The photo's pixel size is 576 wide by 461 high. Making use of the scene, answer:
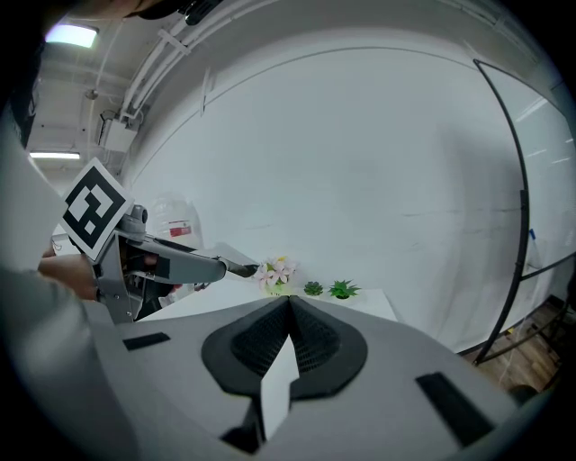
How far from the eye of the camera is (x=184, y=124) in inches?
36.35

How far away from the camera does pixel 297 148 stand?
610mm

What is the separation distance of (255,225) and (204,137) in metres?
0.83

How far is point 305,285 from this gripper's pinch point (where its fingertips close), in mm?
440

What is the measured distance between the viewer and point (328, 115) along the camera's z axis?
53.8 cm

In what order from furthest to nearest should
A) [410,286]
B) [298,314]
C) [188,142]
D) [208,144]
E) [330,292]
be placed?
[188,142] → [208,144] → [410,286] → [330,292] → [298,314]

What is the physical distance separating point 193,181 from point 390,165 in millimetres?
1251

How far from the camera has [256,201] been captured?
2.342 ft

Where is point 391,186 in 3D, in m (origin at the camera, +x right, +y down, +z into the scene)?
(0.435, -0.182, 0.486)

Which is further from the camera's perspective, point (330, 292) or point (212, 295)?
point (212, 295)

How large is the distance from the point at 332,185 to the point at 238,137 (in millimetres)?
651

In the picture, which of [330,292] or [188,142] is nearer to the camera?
[330,292]

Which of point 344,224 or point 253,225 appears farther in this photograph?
point 253,225

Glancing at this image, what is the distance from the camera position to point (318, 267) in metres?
0.63

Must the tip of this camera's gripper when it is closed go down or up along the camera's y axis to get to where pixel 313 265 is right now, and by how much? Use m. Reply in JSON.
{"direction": "down", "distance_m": 0.119}

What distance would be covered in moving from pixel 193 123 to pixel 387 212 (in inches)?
61.88

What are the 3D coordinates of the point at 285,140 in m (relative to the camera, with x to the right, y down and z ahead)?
(-0.016, -0.461, 0.625)

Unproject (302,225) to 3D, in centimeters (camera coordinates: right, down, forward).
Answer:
(6.6, -1.9, 64.0)

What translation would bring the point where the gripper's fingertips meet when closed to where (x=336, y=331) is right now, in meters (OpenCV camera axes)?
(0.031, -0.001, -0.049)

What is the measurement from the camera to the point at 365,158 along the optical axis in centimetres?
51.0

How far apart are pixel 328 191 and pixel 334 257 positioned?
30.0 cm

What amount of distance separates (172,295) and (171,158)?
1.27 metres

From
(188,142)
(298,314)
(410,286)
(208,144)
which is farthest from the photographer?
(188,142)

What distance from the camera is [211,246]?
87.5 cm

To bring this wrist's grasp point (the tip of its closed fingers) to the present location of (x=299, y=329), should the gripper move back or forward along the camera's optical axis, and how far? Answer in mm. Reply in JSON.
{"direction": "back", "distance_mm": 19}

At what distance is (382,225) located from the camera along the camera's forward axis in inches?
20.29

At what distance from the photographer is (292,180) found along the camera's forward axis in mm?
635
